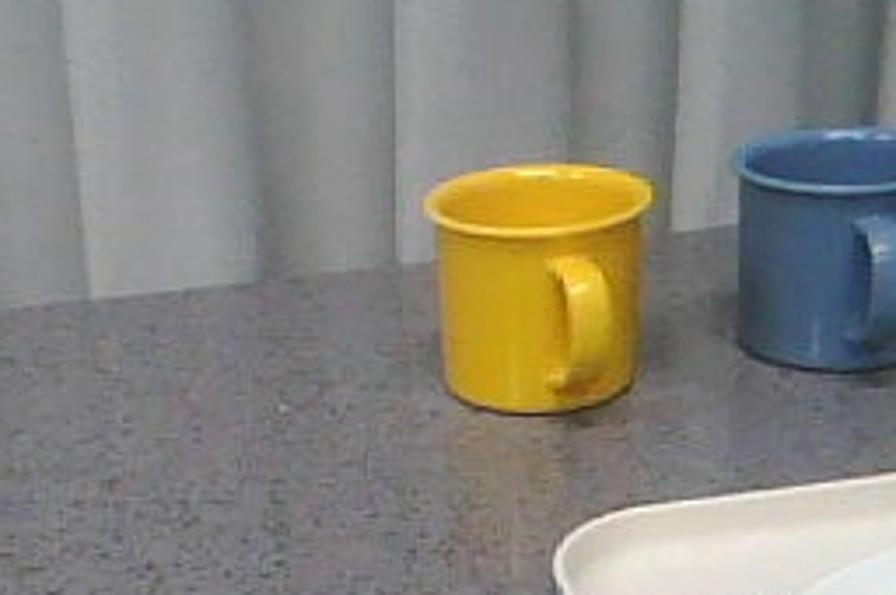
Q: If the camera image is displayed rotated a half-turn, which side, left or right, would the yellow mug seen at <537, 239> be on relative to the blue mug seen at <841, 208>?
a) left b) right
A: b
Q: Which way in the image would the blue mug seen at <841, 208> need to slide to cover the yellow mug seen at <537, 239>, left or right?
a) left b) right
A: a
